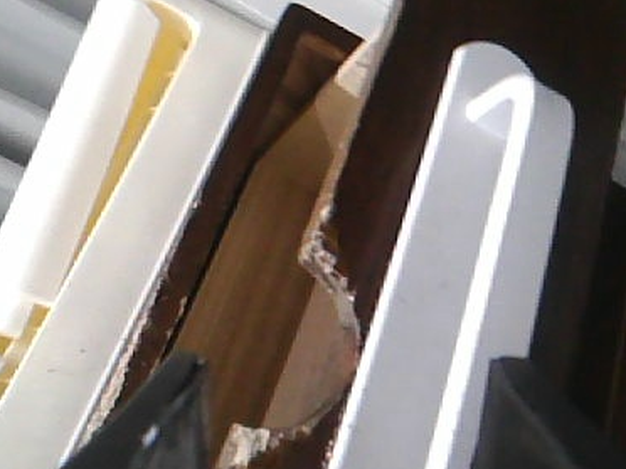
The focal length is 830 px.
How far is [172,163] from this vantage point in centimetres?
31.9

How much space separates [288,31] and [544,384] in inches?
10.71

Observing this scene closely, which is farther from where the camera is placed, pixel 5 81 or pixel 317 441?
pixel 5 81

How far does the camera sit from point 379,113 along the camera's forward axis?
8.28 inches

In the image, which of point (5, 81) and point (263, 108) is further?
point (5, 81)

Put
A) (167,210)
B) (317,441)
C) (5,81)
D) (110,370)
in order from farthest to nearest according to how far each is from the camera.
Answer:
(5,81), (167,210), (110,370), (317,441)

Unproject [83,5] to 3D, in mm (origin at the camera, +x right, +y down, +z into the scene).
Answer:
(-280, -280, 1012)

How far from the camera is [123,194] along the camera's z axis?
308 mm

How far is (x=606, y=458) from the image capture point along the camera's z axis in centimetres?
8.7

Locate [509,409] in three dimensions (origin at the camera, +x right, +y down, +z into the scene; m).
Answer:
(0.023, 0.021, 0.099)

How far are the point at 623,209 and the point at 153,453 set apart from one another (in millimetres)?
346

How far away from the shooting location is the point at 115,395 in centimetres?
28.1

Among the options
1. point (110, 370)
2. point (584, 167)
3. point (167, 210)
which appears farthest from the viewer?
point (167, 210)

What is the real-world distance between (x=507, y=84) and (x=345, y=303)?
0.214ft

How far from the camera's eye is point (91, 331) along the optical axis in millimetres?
291

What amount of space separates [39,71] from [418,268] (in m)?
0.860

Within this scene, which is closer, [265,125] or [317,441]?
[317,441]

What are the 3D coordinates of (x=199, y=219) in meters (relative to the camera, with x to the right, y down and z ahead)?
(-0.042, -0.006, 0.310)

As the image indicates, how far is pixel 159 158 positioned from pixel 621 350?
0.213m

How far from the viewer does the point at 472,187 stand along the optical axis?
0.205 meters

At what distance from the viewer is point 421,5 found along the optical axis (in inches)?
8.83

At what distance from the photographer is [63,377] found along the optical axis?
0.929 feet

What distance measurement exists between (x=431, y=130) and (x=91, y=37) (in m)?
0.175
